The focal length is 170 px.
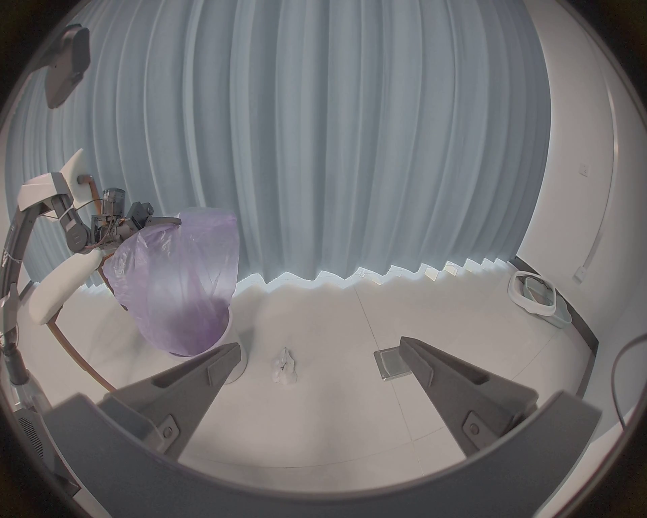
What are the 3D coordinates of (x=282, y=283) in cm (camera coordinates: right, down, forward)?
(-20.9, 11.9, 89.8)

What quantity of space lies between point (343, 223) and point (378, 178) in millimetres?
245

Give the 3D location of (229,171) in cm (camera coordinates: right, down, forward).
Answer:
(-37.4, -35.9, 60.7)

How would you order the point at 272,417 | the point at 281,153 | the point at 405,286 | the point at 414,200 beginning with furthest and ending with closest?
the point at 405,286
the point at 414,200
the point at 281,153
the point at 272,417

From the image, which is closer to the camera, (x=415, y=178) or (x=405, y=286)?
(x=415, y=178)

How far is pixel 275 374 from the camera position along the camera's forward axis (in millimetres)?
480

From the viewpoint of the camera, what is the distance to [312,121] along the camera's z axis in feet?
1.618

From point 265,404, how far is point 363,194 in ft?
2.728

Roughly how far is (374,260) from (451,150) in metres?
0.644

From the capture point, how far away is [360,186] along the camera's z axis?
0.650 metres

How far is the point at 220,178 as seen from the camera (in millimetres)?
592

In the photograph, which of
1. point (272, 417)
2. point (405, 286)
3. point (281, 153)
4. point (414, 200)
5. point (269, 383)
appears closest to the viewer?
point (272, 417)

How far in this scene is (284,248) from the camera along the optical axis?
0.844 meters

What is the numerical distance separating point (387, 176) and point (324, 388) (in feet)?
2.699

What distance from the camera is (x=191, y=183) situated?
0.610 m

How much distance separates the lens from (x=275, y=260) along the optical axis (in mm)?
834

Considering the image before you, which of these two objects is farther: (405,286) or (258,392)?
(405,286)

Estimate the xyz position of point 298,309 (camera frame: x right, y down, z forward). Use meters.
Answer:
(-0.106, 0.215, 0.759)

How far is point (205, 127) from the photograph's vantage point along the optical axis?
0.457 meters

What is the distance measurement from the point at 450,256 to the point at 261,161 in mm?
1095

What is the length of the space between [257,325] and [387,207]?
29.85 inches

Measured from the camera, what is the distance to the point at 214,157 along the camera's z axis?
1.756 feet
